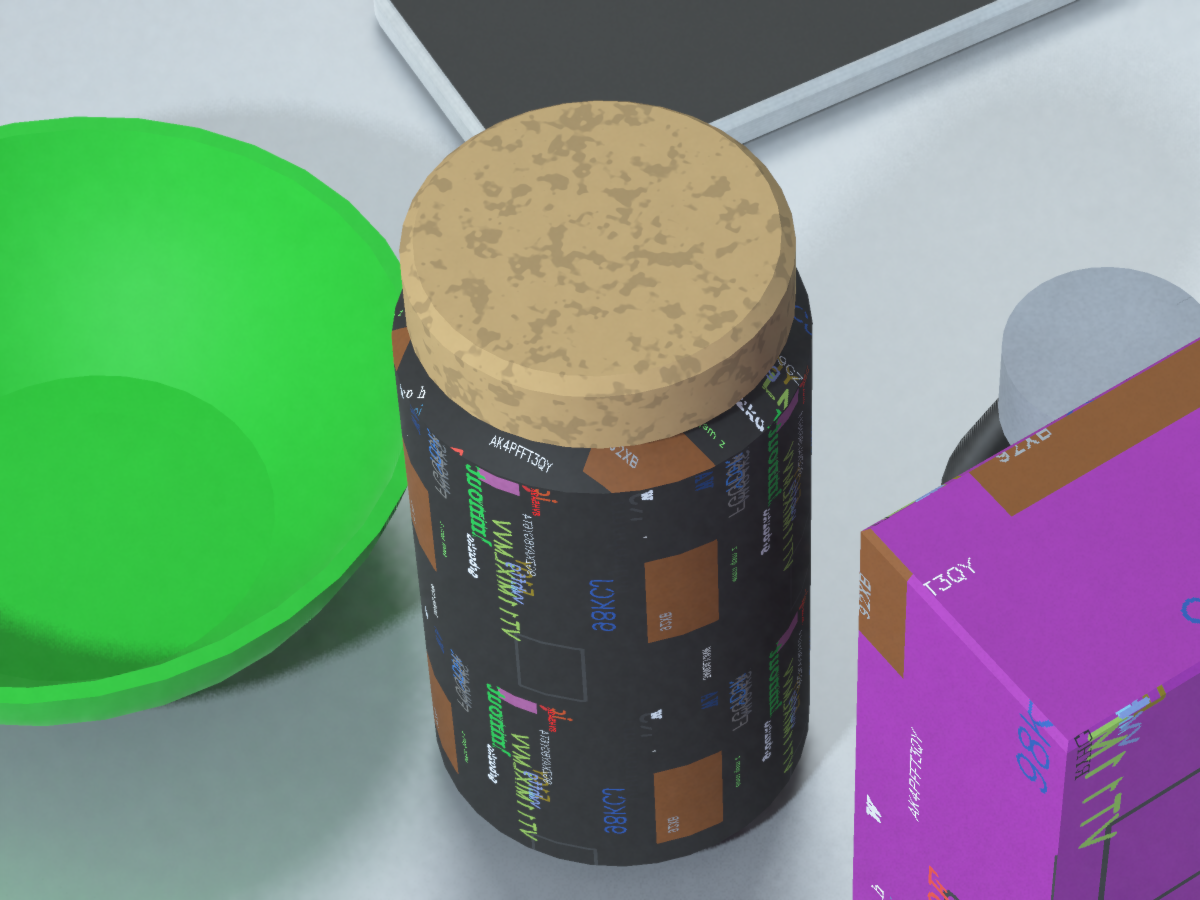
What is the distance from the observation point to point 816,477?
2.306 feet

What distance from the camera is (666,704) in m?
0.62

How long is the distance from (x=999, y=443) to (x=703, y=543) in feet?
0.14

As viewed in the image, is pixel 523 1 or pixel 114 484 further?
pixel 523 1

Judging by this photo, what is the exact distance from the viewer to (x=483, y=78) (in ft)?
2.47

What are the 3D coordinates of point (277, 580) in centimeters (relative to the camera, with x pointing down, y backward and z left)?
(2.1, -68.3, 5.3)

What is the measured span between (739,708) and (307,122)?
0.18 metres

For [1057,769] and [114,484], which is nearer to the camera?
[1057,769]

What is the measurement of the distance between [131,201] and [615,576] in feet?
0.52

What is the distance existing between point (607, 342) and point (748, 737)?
0.302 ft

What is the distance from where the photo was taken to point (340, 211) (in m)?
0.69

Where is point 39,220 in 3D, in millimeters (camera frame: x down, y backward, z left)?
(-39, -714, 96)

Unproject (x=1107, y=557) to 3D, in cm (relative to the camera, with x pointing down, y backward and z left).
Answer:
(1.2, -46.5, -5.7)

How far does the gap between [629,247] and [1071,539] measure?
0.13m

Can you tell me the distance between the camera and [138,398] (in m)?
0.71

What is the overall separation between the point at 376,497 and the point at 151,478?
5.2cm

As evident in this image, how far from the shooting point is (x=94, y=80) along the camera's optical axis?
76.8cm

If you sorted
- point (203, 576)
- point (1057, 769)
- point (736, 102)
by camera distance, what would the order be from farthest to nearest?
point (736, 102), point (203, 576), point (1057, 769)

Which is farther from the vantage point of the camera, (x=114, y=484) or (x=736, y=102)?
(x=736, y=102)

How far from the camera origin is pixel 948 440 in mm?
707

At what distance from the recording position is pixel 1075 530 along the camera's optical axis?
468mm

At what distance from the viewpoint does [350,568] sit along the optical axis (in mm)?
648

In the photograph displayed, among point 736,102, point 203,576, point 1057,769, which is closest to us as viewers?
point 1057,769
